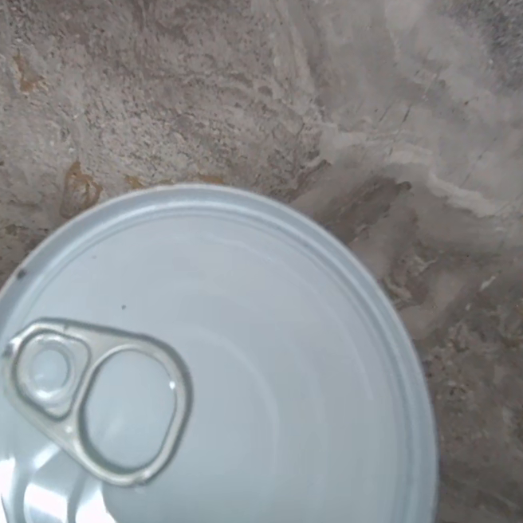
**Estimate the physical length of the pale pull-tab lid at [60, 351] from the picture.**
3.1 centimeters.

